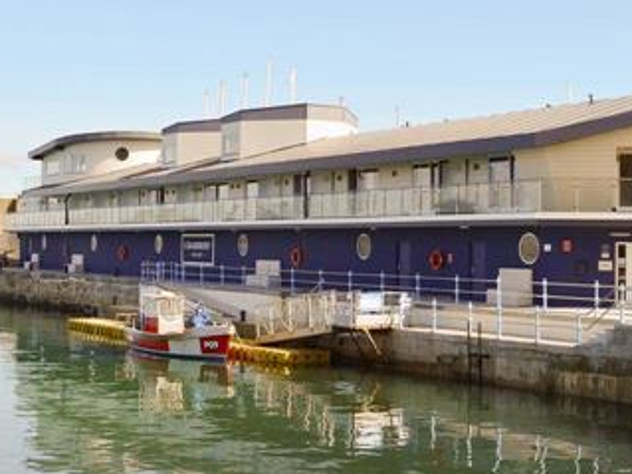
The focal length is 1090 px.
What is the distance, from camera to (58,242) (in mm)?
71966

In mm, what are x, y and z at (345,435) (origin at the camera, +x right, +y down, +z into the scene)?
(701, 4734, 26272)

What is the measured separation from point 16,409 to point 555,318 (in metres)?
15.8

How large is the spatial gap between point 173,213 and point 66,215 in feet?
51.9

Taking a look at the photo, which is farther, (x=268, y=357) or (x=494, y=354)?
(x=268, y=357)

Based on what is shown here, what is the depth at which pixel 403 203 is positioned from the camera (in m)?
40.8

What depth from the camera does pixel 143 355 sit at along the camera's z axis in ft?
135

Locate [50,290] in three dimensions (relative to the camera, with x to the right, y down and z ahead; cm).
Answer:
(-1592, 321, 6472)

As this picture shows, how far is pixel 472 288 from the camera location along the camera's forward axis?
3822 centimetres

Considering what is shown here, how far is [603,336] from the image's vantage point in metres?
29.4

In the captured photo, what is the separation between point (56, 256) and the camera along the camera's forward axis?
72.2 metres

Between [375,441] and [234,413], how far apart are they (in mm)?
5225

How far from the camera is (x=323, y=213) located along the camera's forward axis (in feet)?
146

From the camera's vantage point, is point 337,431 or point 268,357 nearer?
point 337,431

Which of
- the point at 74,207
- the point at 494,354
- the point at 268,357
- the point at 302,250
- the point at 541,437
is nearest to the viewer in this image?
the point at 541,437

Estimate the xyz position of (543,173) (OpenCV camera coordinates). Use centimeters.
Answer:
(740, -207, 3588)

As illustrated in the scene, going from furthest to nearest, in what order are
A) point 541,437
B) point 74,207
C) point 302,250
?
point 74,207, point 302,250, point 541,437

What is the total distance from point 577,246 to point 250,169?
726 inches

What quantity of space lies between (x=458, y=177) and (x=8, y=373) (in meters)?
17.6

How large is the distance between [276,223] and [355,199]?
4.66 m

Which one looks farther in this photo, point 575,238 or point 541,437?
point 575,238

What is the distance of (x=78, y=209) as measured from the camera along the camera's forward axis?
68763 mm

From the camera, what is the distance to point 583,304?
115 ft
